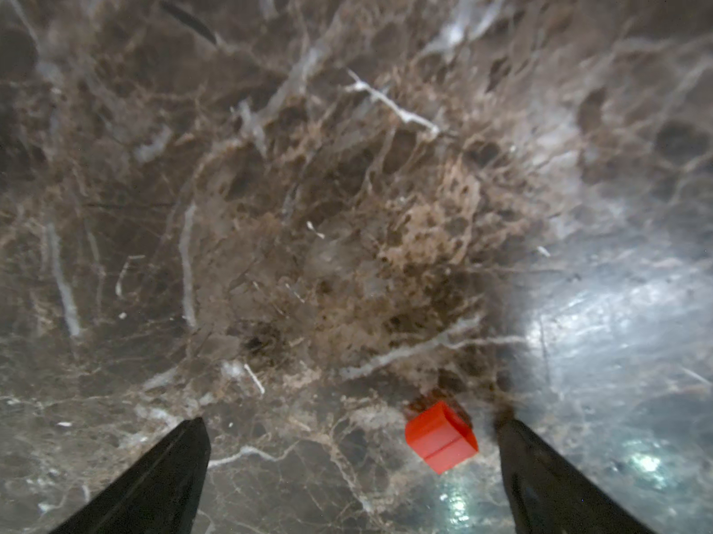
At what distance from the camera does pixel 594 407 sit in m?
0.090

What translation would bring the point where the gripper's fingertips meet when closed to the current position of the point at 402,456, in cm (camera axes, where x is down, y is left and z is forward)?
(1.3, -1.8, 1.3)

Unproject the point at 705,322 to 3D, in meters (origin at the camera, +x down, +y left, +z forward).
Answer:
(0.013, -0.089, 0.078)

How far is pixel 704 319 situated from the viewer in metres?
0.078

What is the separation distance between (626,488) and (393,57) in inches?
5.48

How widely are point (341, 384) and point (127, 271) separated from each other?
82 mm

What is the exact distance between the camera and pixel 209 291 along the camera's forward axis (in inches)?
3.89

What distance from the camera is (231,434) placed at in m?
0.118

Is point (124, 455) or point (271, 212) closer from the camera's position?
point (271, 212)

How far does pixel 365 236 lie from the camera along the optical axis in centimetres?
8.5

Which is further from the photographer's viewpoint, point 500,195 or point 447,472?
point 447,472

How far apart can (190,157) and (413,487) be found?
0.425ft

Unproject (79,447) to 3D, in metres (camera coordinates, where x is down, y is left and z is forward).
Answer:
(0.079, 0.129, 0.136)

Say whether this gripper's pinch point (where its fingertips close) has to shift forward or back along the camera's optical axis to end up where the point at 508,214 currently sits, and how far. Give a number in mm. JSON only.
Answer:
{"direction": "back", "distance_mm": 18}

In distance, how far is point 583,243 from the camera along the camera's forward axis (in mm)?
77

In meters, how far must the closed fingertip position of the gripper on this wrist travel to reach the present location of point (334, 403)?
0.013

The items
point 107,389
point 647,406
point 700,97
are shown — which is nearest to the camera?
point 700,97

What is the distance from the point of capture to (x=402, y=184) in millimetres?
79

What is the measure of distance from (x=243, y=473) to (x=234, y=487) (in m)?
0.010

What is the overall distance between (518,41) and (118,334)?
15.0 centimetres

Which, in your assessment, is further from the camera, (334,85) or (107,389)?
(107,389)

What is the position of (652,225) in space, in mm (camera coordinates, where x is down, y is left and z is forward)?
(-9, -71, 73)

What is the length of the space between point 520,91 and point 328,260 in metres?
0.061

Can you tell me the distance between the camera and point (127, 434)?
128mm

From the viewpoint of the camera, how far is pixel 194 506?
8.8cm

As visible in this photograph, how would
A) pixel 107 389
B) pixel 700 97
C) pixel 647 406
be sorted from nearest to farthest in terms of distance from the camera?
pixel 700 97
pixel 647 406
pixel 107 389

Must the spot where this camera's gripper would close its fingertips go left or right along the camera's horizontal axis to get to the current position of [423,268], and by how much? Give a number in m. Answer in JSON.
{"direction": "right", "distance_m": 0.021}
